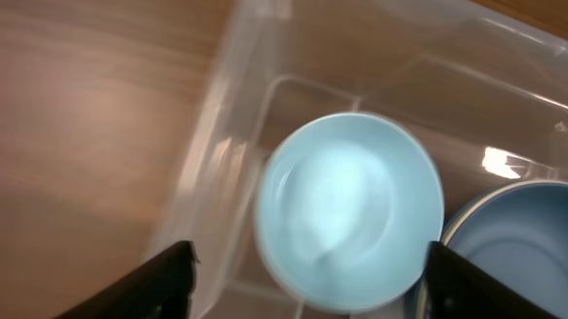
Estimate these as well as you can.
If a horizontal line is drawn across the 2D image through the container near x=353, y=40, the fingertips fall below it.
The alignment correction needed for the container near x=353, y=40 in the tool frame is 2.6 centimetres to the right and 4.4 centimetres up.
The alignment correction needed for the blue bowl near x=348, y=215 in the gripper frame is 2.8 centimetres to the right and 8.1 centimetres down.
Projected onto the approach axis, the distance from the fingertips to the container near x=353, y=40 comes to 13.4 centimetres.
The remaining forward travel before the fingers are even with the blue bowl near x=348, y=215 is 12.1 centimetres.
